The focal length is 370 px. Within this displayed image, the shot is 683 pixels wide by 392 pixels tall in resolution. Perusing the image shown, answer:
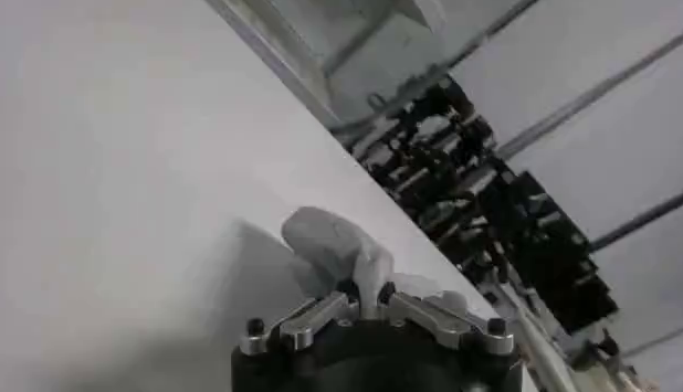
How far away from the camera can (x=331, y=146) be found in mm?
547

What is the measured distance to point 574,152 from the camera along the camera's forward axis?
6.811 ft

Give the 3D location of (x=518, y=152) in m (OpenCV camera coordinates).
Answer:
(0.980, -0.238, 2.007)

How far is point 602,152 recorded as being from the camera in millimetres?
2109

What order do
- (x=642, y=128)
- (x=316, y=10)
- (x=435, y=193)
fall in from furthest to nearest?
1. (x=642, y=128)
2. (x=435, y=193)
3. (x=316, y=10)

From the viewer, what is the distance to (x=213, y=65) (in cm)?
36.6

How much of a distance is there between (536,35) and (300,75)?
48.21 inches

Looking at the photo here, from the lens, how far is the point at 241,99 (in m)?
0.38

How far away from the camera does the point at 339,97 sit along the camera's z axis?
104.9 cm

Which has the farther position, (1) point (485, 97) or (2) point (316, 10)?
(1) point (485, 97)

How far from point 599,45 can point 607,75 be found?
0.627 ft

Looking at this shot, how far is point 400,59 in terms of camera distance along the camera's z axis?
97.3 cm

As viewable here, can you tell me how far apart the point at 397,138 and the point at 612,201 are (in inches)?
78.85

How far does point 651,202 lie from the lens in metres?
2.44

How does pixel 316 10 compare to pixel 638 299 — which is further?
pixel 638 299

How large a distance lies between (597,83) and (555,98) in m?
0.22

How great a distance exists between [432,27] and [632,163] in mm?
2023

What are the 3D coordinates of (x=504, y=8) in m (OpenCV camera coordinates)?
(0.364, -0.420, 0.810)

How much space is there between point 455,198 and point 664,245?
7.274 feet

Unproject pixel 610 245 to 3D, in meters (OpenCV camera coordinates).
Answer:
(1.907, 0.353, 2.555)

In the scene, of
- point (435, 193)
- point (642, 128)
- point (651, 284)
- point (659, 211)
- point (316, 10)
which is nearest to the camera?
point (316, 10)

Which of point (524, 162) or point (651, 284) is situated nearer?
point (524, 162)

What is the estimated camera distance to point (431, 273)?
1.944 ft
